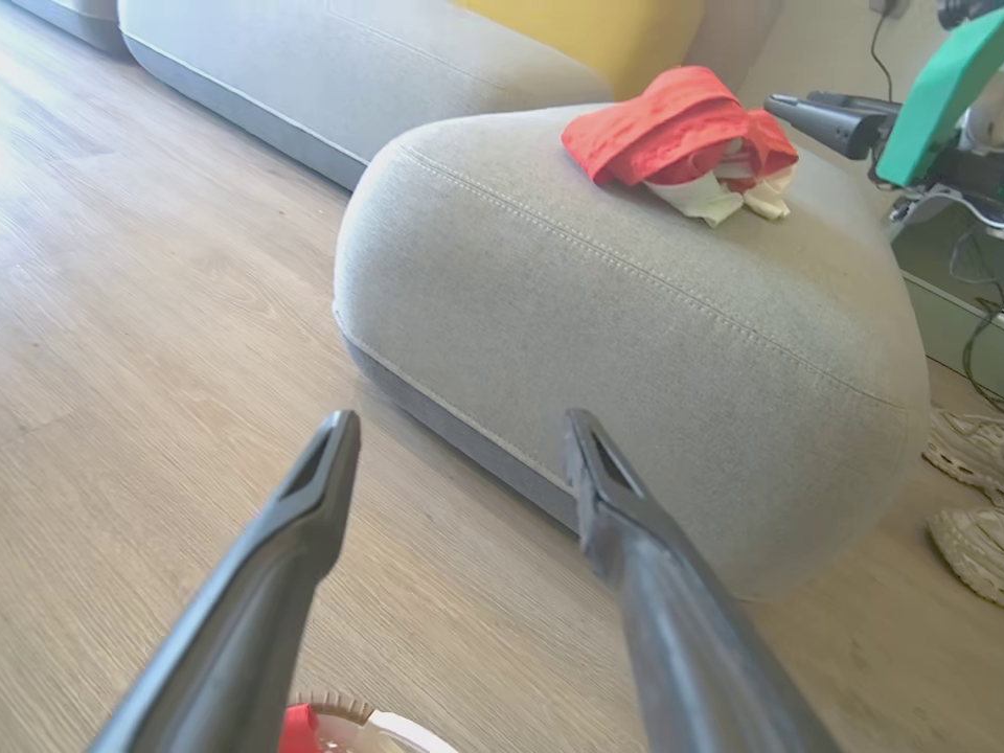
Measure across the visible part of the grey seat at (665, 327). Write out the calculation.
True size ≈ 54.2 cm
Edge pixels: (353, 194), (926, 439)
Size in the image = √((926 − 353)² + (439 − 194)²) = 623 px
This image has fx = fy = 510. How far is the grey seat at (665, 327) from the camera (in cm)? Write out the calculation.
Distance = focal length × true size ÷ size in the image = 510 × 54.2 ÷ 623 = 44.4 cm
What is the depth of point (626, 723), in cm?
46.9
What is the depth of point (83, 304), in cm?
67.4
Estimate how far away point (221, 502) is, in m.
0.52
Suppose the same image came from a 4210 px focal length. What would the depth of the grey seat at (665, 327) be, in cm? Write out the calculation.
Distance = focal length × true size ÷ size in the image = 4210 × 54.2 ÷ 623 = 366.3 cm
